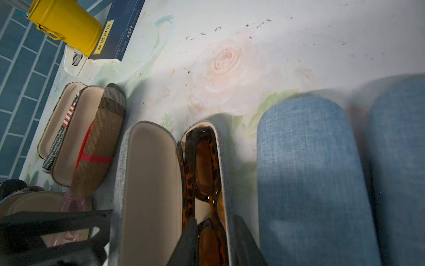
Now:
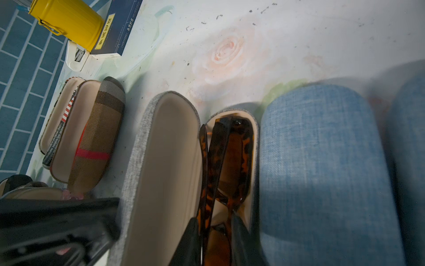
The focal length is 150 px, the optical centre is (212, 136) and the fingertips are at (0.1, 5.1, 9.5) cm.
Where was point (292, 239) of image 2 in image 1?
[287, 230]
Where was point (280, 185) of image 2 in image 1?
[275, 184]
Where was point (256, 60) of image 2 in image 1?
[253, 71]
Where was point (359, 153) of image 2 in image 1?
[339, 155]
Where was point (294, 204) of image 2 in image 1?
[288, 200]
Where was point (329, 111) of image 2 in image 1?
[314, 120]
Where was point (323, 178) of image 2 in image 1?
[311, 177]
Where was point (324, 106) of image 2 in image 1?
[310, 116]
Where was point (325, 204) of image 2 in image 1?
[313, 199]
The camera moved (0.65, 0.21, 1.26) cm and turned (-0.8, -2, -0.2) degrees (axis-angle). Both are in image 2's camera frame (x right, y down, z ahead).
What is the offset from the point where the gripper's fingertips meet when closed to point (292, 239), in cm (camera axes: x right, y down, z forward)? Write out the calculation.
Same point in image 1: (287, 230)
Lens distortion: small, but non-square pixels can throw off triangulation
Depth ≈ 7.9 cm
Right of the camera ≈ 4.2 cm
Down from the camera ≈ 5.1 cm
From the fingertips = (right, down, depth) - fingertips = (4.2, 5.1, 7.9) - (0.1, 5.1, 9.5) = (4.1, 0.0, -1.6) cm
Between the fingers? maybe
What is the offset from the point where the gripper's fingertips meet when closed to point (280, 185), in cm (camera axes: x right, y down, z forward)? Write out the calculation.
Same point in image 1: (275, 184)
Lens distortion: small
Corrected for the turn = (275, 184) rotated by (0.8, 2, 0.2) degrees = (281, 183)
Parallax in y = 183 - 185 = -2 px, too small to triangulate
Depth ≈ 8.8 cm
Right of the camera ≈ 4.0 cm
Down from the camera ≈ 2.7 cm
From the fingertips = (right, down, depth) - fingertips = (4.0, 2.7, 8.8) - (0.1, 5.1, 9.5) = (3.9, -2.4, -0.7) cm
Between the fingers? no
